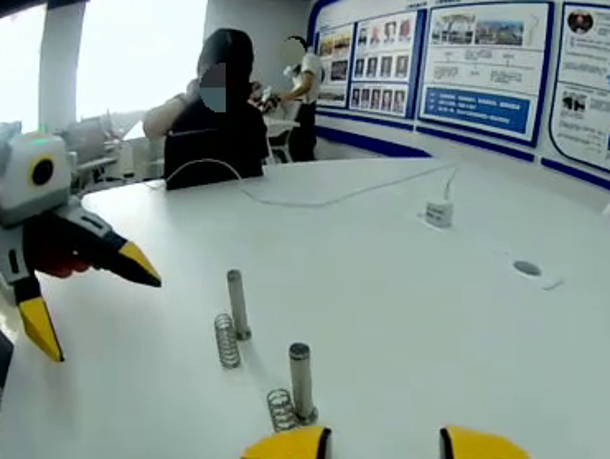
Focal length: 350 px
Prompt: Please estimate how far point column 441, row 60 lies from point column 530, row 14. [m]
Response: 0.907

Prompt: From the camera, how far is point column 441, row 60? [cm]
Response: 248.7

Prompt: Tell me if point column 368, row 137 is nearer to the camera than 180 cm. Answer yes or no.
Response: No

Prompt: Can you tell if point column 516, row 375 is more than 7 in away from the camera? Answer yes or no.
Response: Yes

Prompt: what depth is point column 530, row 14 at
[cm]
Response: 165.2

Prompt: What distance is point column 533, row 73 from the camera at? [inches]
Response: 69.2

